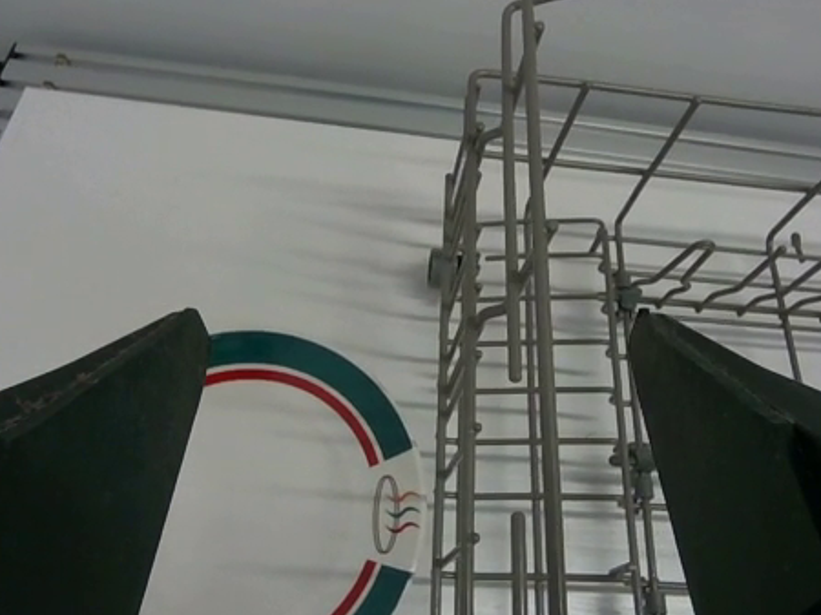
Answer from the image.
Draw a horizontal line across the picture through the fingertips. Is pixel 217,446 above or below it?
Below
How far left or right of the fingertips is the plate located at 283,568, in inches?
Left 3.1 in
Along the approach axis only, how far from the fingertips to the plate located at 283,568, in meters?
0.029 m
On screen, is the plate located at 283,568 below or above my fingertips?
Below
